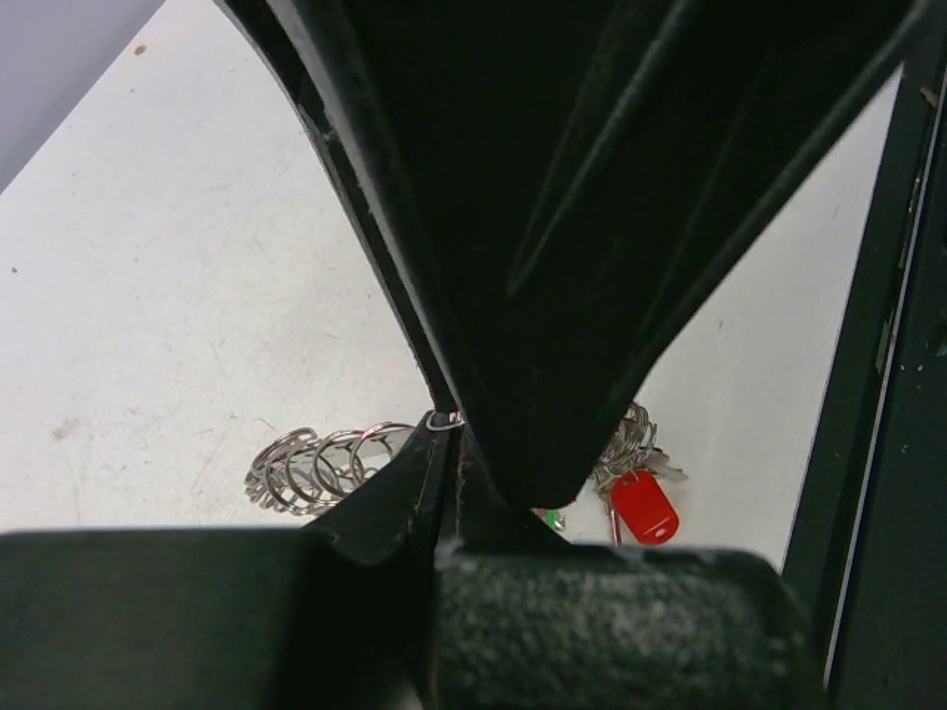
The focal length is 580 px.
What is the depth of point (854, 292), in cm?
30.8
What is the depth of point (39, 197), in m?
0.525
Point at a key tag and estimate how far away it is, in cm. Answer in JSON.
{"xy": [639, 499], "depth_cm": 26.9}
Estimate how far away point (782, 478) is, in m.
0.276
